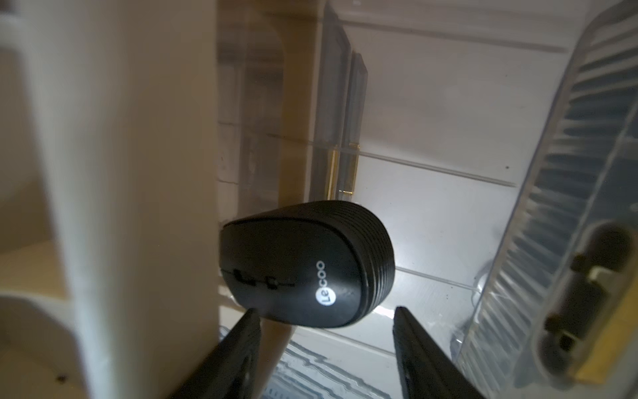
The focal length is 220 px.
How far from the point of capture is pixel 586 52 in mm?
199

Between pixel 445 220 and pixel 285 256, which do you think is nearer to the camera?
pixel 285 256

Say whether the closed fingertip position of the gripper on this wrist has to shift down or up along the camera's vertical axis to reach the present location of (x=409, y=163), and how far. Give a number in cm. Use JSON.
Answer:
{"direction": "up", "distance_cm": 8.6}

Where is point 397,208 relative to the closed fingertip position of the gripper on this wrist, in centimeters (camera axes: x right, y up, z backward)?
(9.2, 3.7, -17.7)

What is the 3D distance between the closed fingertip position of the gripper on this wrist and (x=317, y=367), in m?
0.332

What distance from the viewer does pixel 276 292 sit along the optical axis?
122 mm

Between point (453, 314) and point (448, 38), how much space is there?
29.3cm

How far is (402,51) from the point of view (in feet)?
0.781

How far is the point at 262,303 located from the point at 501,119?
27.0 centimetres

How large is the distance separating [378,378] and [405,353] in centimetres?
31.2

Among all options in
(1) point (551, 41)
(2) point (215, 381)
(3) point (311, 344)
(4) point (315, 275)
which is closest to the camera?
(2) point (215, 381)

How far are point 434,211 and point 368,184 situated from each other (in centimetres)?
8.1

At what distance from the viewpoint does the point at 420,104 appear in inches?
9.57

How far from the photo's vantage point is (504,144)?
22.9 centimetres

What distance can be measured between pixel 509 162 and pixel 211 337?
29.0cm

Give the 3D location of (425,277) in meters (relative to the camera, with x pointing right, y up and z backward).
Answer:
(0.130, -0.094, -0.280)

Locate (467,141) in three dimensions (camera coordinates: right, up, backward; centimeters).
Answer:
(15.5, 5.4, -23.8)

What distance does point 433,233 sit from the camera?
0.873ft

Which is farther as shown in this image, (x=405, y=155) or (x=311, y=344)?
(x=311, y=344)

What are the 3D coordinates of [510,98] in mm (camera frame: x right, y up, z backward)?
(187, 90, -221)

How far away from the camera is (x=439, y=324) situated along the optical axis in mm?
286

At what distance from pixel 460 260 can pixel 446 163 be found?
4.26 inches

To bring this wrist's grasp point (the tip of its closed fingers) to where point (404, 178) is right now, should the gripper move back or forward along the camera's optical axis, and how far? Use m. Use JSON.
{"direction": "forward", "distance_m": 0.167}

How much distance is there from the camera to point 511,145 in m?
0.228

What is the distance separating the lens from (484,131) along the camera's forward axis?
0.761 feet

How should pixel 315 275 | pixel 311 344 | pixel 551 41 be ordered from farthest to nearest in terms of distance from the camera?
pixel 311 344 → pixel 551 41 → pixel 315 275
